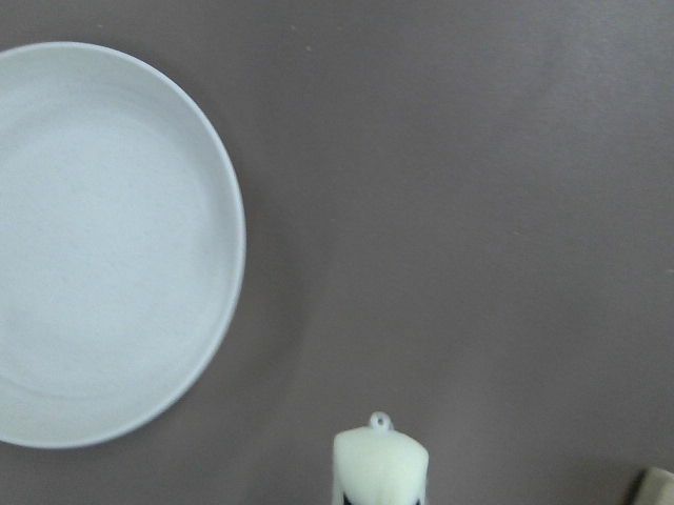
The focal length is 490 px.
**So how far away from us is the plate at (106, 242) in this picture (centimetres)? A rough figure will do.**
It's about 27 cm away.

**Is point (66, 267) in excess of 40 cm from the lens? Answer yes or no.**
No

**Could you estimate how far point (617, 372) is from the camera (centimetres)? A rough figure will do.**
Roughly 24 cm from the viewpoint.

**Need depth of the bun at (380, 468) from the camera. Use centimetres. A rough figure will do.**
About 14 cm from the camera.

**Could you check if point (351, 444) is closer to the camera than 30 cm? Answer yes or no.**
Yes

